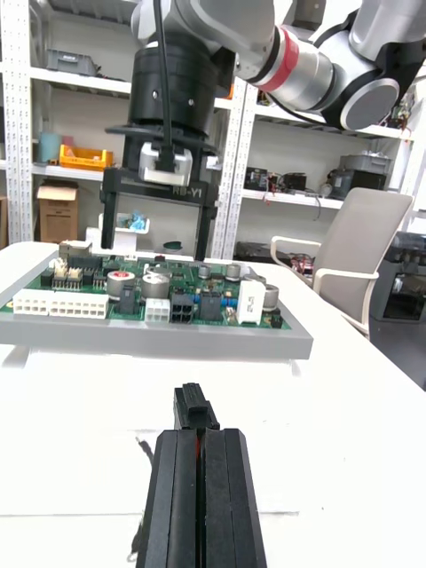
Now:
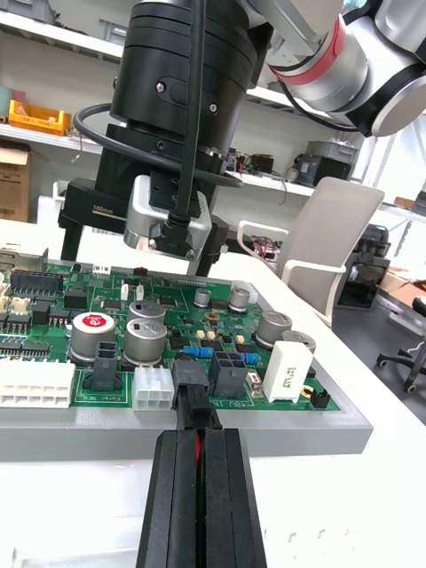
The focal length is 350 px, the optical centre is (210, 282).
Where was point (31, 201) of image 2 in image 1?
[80, 232]
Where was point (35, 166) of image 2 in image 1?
[82, 201]
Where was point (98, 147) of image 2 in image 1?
hidden
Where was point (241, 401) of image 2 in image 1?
[219, 322]
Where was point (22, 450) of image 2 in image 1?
[78, 340]
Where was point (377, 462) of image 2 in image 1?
[378, 424]
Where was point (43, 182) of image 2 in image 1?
[90, 215]
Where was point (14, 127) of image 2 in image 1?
[64, 168]
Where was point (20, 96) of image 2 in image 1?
[69, 140]
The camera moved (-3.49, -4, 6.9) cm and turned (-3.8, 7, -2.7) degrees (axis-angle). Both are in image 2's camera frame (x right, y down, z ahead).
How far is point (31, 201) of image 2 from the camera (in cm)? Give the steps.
Match in image 1: (80, 232)
Lens distortion: small
With the camera's turn undone = (80, 232) rotated by (3.8, -7, 2.7) degrees = (30, 197)
Parallax in y = 197 - 201 = -4 px, too small to triangulate
Depth ~ 245.3 cm
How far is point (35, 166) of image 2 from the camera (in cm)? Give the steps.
Match in image 1: (82, 201)
Lens distortion: small
With the camera's turn undone = (82, 201) rotated by (3.8, -7, 2.7) degrees = (33, 163)
Parallax in y = 163 - 166 = -3 px, too small to triangulate
Depth ~ 238.3 cm
